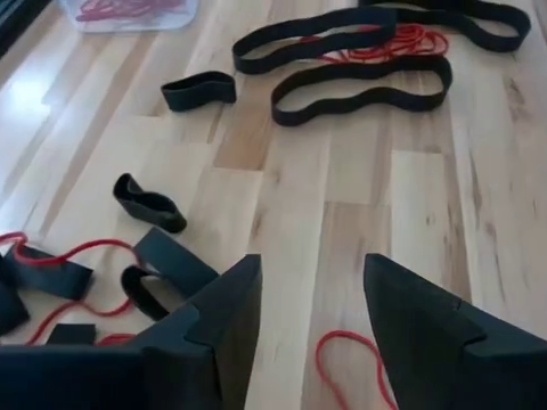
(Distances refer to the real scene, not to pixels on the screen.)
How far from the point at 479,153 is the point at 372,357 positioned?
0.533ft

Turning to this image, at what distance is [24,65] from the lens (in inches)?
13.61

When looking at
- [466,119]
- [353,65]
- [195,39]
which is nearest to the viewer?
[466,119]

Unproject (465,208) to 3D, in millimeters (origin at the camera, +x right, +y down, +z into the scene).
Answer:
(123, 3, 232)

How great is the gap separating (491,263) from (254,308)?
180 mm

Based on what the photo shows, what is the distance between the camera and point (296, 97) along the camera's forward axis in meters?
0.30

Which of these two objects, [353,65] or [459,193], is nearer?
[459,193]

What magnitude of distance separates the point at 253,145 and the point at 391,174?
0.331ft

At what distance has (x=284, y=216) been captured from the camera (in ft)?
0.78

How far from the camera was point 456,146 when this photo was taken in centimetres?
25.9

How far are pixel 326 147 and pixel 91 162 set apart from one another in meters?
0.17

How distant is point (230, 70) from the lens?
0.32m

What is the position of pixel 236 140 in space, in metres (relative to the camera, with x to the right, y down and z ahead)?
(-0.027, -0.048, 0.277)

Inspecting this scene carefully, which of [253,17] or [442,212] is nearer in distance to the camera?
[442,212]

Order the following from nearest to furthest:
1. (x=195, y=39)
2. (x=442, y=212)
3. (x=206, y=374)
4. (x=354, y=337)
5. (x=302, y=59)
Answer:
(x=206, y=374)
(x=354, y=337)
(x=442, y=212)
(x=302, y=59)
(x=195, y=39)

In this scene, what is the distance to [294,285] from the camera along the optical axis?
0.21 m

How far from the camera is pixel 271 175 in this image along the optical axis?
258 millimetres

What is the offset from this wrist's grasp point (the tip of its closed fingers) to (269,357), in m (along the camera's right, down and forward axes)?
(-0.015, 0.060, 0.084)

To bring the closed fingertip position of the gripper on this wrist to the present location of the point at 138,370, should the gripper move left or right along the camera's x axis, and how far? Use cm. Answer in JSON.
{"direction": "left", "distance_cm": 2.6}

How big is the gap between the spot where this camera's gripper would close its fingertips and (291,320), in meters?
0.10

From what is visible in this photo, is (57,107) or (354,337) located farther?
(57,107)

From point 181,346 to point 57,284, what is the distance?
0.626 ft

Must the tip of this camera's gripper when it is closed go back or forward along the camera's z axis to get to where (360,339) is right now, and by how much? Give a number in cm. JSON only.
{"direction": "forward", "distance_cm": 8.5}

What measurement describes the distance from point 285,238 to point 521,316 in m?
0.14

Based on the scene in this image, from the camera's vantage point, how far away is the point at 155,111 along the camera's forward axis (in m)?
0.30

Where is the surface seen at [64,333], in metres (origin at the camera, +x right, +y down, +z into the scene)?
(-0.108, 0.067, 0.193)

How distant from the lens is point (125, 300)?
216 mm
